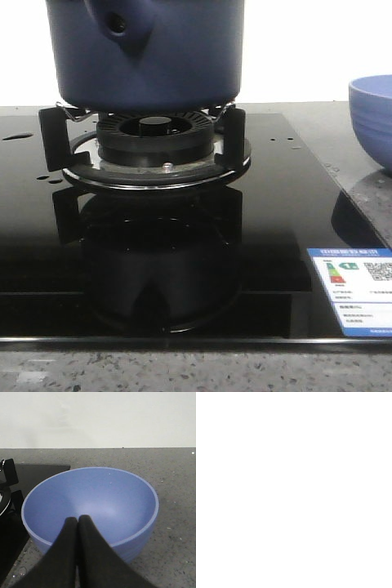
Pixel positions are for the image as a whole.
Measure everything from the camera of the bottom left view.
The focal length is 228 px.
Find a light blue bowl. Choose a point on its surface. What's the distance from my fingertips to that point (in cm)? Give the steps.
Where the fingertips would meet: at (80, 533), depth ≈ 11.7 cm
Light blue bowl: at (91, 508), depth ≈ 31.4 cm
Ahead = object depth - fingertip depth = 31.4 - 11.7 = 19.7 cm
Right of the fingertips ≈ 1.6 cm
Down from the fingertips ≈ 2.0 cm
Distance = √(ahead² + right² + down²) = √(19.7² + 1.6² + 2.0²) = 19.9 cm
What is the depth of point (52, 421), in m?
0.574
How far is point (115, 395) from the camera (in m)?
0.510
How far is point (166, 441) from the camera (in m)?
0.535
